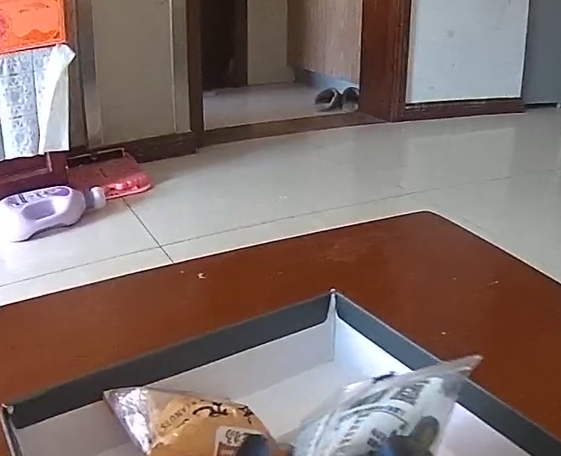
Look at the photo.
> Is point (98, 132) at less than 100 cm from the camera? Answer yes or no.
no
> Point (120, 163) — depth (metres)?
2.09 m
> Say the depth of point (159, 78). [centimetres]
220 cm
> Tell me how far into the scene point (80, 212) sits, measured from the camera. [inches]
67 in
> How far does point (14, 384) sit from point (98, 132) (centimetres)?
199 cm
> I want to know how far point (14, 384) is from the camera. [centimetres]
30 cm
